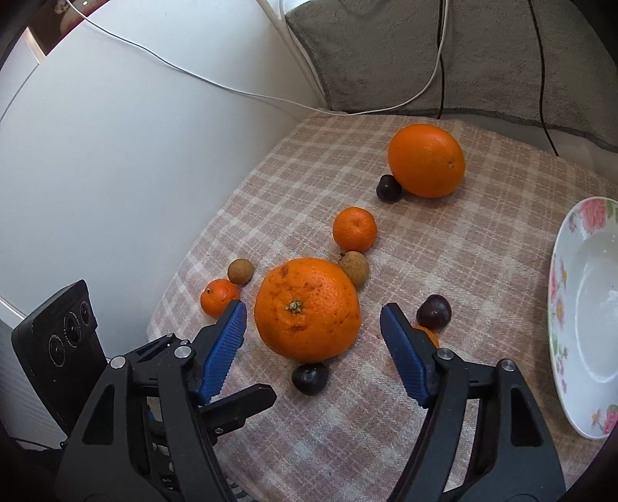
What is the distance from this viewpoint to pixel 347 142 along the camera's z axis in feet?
0.968

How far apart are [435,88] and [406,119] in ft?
0.206

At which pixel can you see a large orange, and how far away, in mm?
(307, 309), 134 mm

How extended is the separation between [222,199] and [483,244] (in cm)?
34.4

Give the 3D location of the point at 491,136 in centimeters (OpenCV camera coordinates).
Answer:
(20.9, -12.4, 19.4)

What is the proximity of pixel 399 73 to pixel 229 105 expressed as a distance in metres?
0.245

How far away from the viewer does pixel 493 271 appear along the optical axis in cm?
13.6

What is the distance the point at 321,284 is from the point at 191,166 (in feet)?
0.887

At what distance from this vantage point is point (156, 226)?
0.289 metres

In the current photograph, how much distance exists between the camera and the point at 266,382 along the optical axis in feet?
0.550

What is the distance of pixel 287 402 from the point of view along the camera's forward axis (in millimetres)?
152

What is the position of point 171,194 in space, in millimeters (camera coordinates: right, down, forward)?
(-197, -69, 290)

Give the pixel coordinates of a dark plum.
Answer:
(310,379)

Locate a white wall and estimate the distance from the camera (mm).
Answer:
(116, 174), 221 mm

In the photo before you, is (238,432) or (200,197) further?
(200,197)

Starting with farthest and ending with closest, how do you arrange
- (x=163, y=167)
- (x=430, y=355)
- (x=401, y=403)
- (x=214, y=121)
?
(x=214, y=121)
(x=163, y=167)
(x=401, y=403)
(x=430, y=355)

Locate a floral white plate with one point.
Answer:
(560, 309)

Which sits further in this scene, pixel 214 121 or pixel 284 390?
pixel 214 121

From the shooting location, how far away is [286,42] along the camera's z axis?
29.1cm

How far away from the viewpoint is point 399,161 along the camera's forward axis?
180mm

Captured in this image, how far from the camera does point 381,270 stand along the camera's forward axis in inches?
7.20
